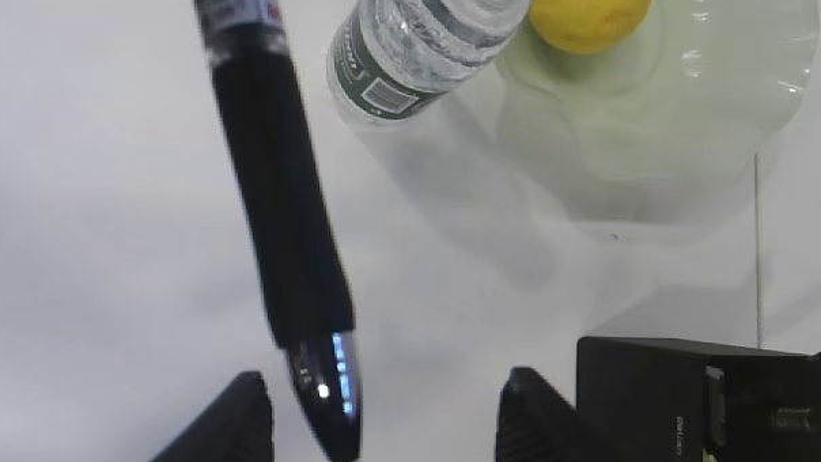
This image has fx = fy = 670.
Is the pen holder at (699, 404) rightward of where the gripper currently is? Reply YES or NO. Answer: YES.
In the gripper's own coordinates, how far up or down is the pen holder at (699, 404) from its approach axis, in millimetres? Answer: down by 115
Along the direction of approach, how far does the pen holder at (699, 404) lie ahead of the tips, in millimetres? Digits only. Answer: 142
